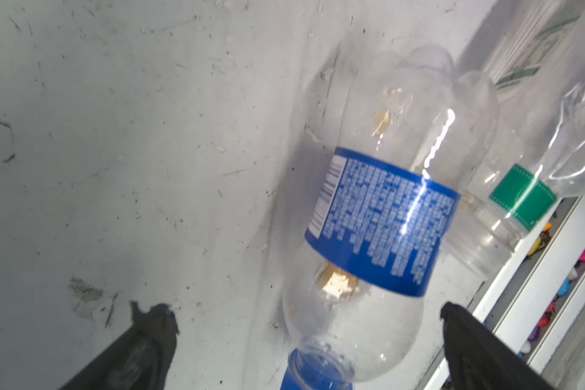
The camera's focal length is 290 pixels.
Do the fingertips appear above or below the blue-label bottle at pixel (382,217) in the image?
below
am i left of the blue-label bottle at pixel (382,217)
yep
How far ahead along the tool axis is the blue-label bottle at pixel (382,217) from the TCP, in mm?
22 millimetres
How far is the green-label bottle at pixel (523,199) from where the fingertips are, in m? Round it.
0.10 metres
